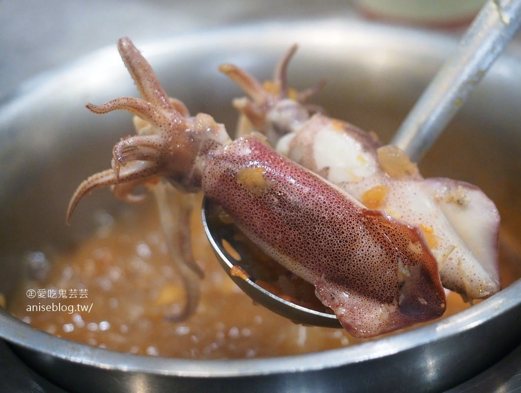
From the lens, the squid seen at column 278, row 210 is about 25.8 centimeters away.
